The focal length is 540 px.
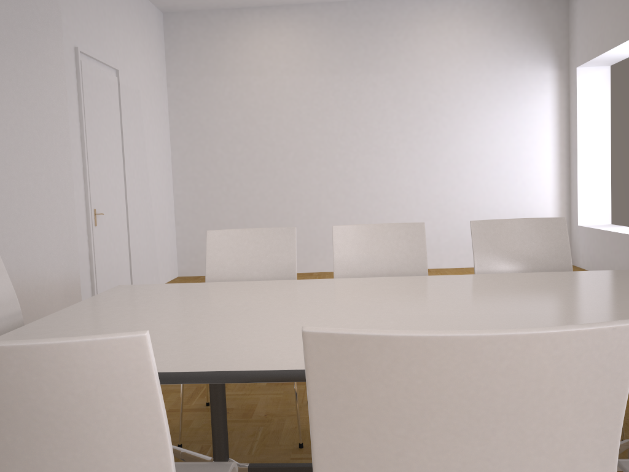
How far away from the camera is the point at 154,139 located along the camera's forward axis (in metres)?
6.69

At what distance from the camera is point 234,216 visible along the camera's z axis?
7.29 m

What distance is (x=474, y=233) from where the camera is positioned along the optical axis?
2.75 meters

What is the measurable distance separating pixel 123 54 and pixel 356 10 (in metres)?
2.97

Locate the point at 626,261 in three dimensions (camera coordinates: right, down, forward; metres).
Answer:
(3.21, 0.38, 5.60)

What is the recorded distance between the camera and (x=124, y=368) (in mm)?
812

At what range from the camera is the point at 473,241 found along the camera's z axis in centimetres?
274

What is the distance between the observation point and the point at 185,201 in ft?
24.0

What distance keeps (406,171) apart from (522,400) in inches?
254

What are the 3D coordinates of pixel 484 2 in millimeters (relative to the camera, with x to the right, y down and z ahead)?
(2147, -2810, 6883)

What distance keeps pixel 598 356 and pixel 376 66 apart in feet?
21.9

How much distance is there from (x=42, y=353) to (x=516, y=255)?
2.40 m

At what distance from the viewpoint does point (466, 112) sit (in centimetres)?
699

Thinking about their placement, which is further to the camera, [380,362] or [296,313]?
[296,313]

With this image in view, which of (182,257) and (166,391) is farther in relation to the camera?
(182,257)

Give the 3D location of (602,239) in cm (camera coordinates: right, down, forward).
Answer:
(324, 17, 613)

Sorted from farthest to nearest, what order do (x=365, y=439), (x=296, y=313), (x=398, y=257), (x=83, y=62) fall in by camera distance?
1. (x=83, y=62)
2. (x=398, y=257)
3. (x=296, y=313)
4. (x=365, y=439)

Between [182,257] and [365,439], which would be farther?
[182,257]

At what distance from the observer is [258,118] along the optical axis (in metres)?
7.18

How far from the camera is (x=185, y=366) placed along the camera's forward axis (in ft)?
4.19

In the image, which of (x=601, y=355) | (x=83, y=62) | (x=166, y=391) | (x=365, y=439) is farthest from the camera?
(x=83, y=62)

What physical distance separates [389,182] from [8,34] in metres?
4.68

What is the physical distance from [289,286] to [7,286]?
109 cm
